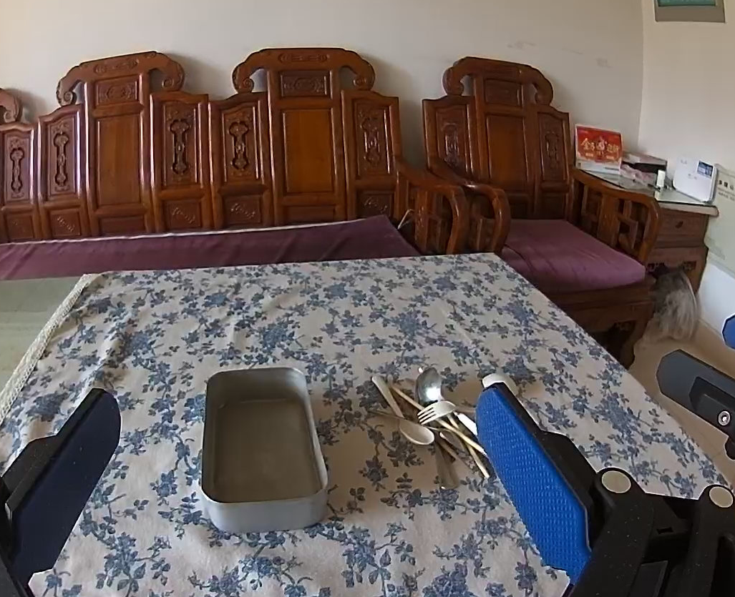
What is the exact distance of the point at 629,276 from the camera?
49.96 inches

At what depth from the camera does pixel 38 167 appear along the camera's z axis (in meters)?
1.283

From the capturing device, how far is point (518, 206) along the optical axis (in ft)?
5.662

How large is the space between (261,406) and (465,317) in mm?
415

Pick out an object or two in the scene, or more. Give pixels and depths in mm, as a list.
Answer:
- metal tin (263,456): 476 mm
- blue floral cloth (299,588): 332 mm

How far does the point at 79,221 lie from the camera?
53.99 inches

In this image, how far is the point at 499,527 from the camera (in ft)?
1.326

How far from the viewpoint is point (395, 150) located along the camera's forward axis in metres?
1.572

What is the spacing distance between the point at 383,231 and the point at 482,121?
640 millimetres

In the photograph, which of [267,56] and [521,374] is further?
[267,56]

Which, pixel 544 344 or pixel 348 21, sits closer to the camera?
pixel 544 344

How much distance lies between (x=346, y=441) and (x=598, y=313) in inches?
43.01

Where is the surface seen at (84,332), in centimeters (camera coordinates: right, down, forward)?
(-49.0, 6.9, 65.6)

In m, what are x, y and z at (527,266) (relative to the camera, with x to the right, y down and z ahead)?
(0.472, -0.087, 1.228)

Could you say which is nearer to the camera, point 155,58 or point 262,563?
point 262,563

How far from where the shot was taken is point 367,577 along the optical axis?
13.88 inches

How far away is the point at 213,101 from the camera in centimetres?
139.4

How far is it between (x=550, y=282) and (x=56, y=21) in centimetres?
198.7
